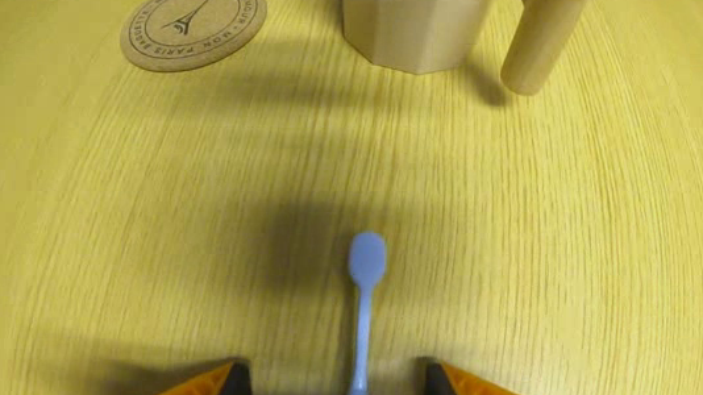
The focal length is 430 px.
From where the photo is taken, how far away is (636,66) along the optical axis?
21.8 cm

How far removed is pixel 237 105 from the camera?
19.3cm

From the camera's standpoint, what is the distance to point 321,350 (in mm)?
148

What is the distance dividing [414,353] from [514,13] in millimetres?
226

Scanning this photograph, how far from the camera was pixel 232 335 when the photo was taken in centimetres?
14.8

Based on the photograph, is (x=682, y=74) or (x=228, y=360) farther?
(x=682, y=74)

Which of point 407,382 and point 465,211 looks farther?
point 465,211

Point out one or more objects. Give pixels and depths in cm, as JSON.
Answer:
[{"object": "toothbrush", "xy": [354, 391], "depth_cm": 13.8}, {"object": "tabletop", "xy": [674, 235], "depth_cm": 17.0}, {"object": "coaster", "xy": [192, 25], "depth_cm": 21.7}]

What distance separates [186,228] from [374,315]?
0.085m

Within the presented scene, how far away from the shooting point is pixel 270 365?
0.144 metres

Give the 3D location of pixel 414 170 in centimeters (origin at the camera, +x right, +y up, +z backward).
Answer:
(2.7, 1.3, -18.0)

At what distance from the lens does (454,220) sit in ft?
0.561

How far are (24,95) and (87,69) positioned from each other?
0.157ft

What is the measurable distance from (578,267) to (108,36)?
29.2 cm

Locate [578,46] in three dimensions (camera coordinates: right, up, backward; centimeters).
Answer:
(14.1, 10.4, -22.1)

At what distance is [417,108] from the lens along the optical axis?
19.5 centimetres

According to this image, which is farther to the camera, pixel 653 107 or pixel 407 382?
pixel 653 107

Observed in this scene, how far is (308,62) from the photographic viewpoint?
0.673ft
